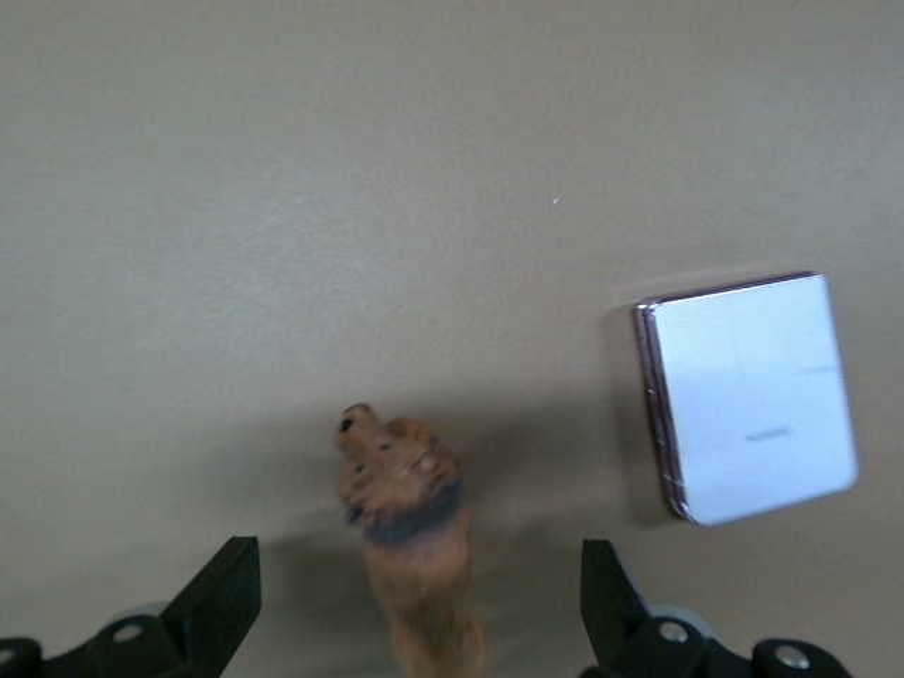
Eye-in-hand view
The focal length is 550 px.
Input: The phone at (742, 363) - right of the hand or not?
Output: Yes
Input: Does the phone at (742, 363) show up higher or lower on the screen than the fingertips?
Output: Higher
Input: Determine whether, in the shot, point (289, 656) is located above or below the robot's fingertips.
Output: Below
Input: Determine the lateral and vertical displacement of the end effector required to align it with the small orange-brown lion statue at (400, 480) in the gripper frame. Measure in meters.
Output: Left 0.005 m, then up 0.026 m
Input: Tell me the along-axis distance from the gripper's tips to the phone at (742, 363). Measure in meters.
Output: Around 0.049 m
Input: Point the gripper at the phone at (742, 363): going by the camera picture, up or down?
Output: Up
